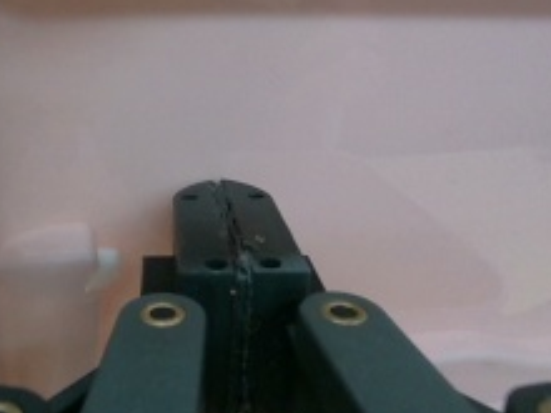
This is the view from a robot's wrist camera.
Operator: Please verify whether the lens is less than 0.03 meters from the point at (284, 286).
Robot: No.
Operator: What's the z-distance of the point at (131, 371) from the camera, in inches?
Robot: 2.3 inches.
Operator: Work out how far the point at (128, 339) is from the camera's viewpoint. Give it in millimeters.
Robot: 64 millimeters.
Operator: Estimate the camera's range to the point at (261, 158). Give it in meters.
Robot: 0.137 meters.
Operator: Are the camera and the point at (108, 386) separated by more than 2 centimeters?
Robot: Yes.
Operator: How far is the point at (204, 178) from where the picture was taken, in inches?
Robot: 5.1 inches.
